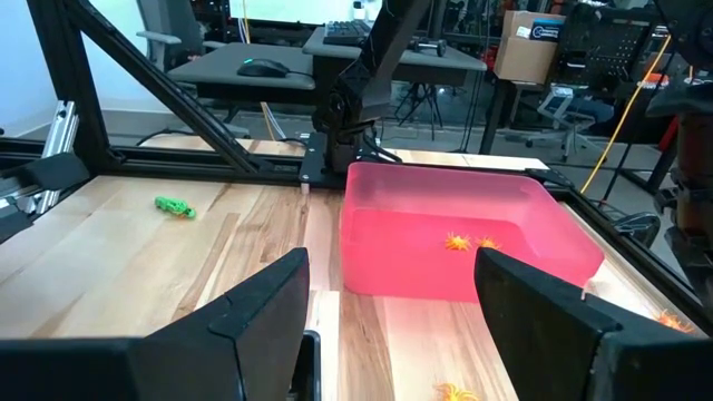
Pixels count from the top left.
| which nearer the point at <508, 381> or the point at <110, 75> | the point at <508, 381> |
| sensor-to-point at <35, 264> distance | 0.358 m |
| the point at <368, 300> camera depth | 0.358 m |
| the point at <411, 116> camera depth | 3.415 m |
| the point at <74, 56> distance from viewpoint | 0.452 m |
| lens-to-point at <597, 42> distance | 1.822 m |
